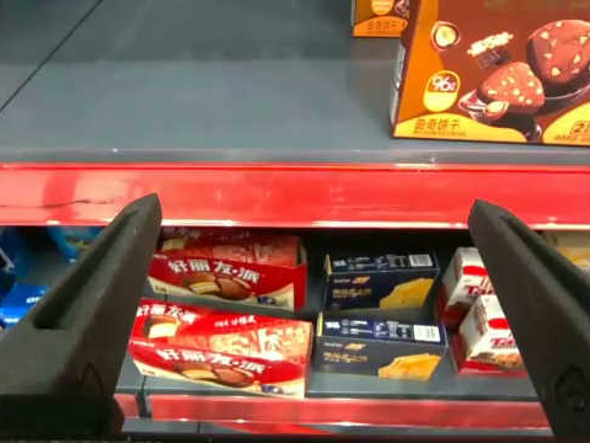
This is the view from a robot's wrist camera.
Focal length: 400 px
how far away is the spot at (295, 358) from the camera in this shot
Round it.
19in, roughly.
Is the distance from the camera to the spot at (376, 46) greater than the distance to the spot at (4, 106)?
yes
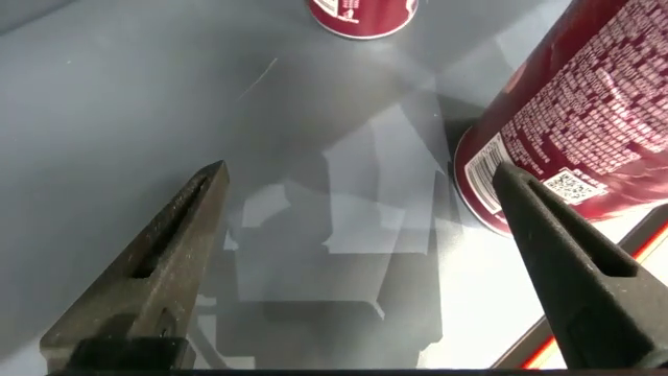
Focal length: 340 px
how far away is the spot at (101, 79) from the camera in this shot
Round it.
7in, roughly.
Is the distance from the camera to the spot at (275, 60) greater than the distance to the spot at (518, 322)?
yes
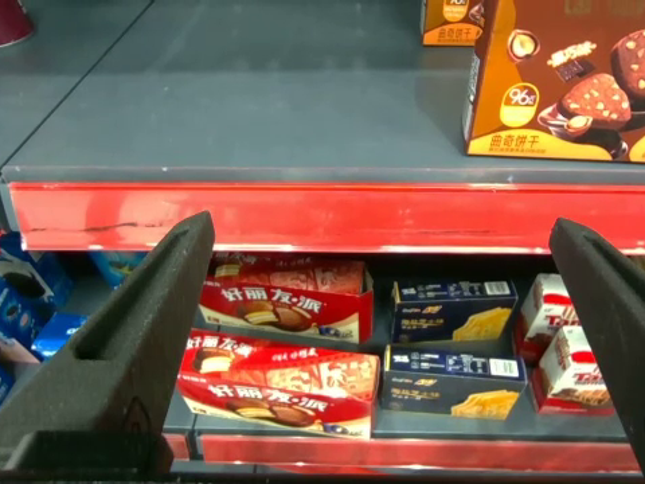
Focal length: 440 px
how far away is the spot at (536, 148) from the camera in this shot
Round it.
9in, roughly.
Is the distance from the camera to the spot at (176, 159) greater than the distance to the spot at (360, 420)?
no
